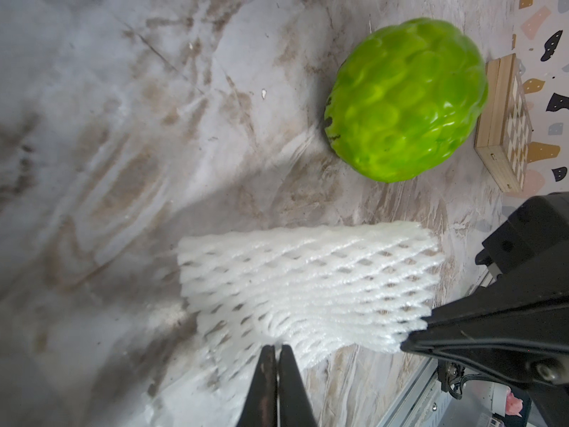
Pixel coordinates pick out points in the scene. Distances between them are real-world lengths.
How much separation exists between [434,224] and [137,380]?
29.7 cm

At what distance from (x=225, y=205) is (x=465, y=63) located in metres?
0.119

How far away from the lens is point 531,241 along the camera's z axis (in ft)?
0.402

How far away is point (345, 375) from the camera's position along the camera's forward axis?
0.181 m

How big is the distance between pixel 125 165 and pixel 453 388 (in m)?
0.469

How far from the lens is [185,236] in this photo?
0.099 m

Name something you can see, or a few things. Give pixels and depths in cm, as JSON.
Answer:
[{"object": "bare green custard apple", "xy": [406, 99], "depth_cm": 10.6}]

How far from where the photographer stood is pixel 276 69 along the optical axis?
12.4 centimetres

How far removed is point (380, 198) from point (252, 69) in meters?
0.134

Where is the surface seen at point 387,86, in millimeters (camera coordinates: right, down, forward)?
(45, -52, 108)

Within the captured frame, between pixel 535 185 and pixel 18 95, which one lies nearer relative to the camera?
pixel 18 95

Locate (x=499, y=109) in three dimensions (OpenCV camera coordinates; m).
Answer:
(0.292, -0.131, 0.335)

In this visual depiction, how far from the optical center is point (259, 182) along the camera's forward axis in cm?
12.1

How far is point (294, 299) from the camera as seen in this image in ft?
0.333

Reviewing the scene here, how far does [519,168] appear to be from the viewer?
1.398 feet

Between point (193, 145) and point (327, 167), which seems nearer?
point (193, 145)

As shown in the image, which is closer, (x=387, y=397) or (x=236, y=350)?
(x=236, y=350)

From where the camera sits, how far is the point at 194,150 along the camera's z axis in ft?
0.326
